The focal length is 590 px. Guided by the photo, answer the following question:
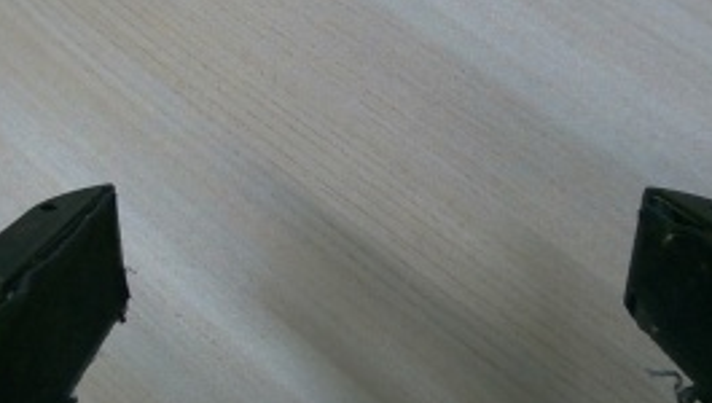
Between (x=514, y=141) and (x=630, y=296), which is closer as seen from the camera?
(x=630, y=296)

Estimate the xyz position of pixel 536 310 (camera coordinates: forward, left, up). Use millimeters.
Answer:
(124, -37, -22)

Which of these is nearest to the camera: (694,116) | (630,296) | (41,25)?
(630,296)

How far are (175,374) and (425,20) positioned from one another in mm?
99

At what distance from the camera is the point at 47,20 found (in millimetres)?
146

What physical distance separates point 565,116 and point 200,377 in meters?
0.10

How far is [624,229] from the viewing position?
4.85 inches

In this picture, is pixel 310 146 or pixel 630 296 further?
pixel 310 146

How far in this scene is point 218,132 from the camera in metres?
0.14

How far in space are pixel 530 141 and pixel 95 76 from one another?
0.348 feet

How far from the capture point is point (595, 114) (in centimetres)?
12.6

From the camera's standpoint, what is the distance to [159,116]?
139 millimetres

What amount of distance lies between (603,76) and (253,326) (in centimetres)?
9.4

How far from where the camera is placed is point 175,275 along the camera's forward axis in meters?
0.14

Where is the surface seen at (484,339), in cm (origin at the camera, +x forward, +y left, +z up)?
(12.4, -2.7, -2.9)

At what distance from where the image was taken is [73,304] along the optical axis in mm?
76

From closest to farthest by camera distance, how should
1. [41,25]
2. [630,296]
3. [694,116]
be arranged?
[630,296], [694,116], [41,25]

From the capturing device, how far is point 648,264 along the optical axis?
88 millimetres

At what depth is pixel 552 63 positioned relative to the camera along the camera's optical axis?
0.421 ft

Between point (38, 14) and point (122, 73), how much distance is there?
0.03m

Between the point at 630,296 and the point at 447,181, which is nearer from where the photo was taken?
the point at 630,296

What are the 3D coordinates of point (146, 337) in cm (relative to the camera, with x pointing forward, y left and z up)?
(13.4, 4.9, -3.1)
